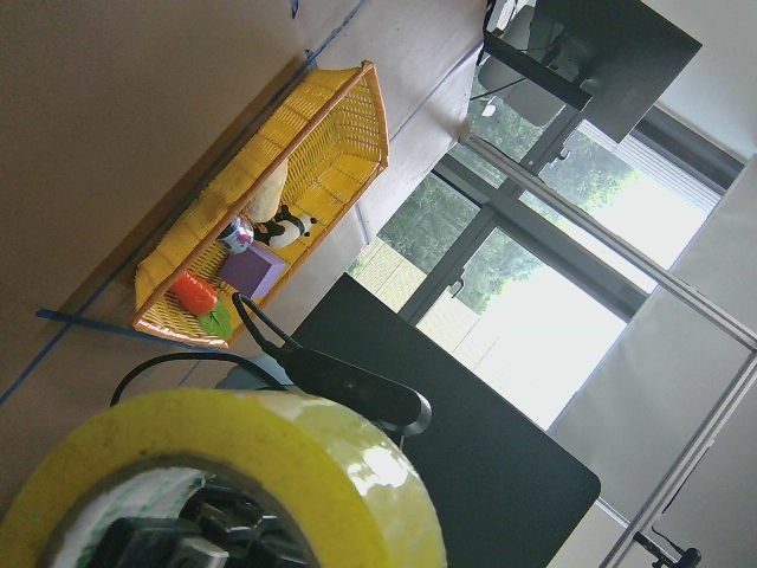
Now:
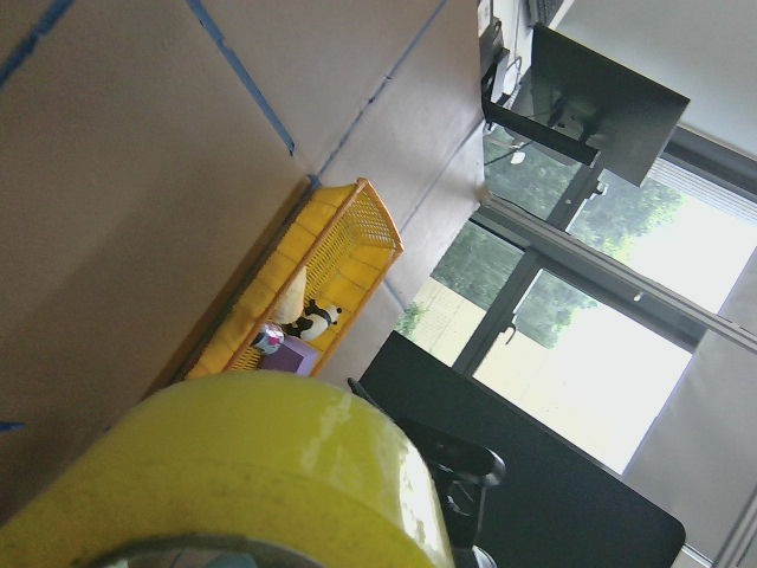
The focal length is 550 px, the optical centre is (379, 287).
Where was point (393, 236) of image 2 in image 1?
[381, 145]
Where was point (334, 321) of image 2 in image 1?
[306, 231]
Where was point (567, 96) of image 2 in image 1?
[569, 32]
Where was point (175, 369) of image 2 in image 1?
[127, 255]
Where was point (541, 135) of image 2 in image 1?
[532, 71]
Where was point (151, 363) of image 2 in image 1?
[104, 240]
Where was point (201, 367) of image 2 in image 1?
[159, 255]
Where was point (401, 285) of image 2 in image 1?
[369, 214]
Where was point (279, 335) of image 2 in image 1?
[249, 234]
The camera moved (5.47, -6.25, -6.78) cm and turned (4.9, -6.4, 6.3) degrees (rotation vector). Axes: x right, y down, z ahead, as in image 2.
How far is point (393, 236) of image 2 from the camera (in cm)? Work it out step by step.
Match in image 1: (381, 145)
Lens distortion: small
With the camera's turn undone = (381, 145) rotated by (-4.9, 6.4, -6.3) degrees = (429, 191)
Shift in y = 191 - 236 = -45 px
Pixels from centre = 191 - 287 = -96 px
Depth = (focal length * move down - pixels from centre * move ahead) / shift = (550 * (-6.25) - (-96) * (-6.78)) / (-45) = (-3437.5 - 650.88) / (-45) = -4088.38 / (-45) = 90.9 cm
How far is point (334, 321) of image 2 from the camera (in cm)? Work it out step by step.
Match in image 1: (306, 231)
Lens distortion: small
With the camera's turn undone = (306, 231) rotated by (-4.9, 6.4, -6.3) degrees = (365, 283)
Shift in y = 283 - 321 = -38 px
Pixels from centre = 283 - 287 = -4 px
Depth = (focal length * move down - pixels from centre * move ahead) / shift = (550 * (-6.25) - (-4) * (-6.78)) / (-38) = (-3437.5 - 27.12) / (-38) = -3464.62 / (-38) = 91.2 cm
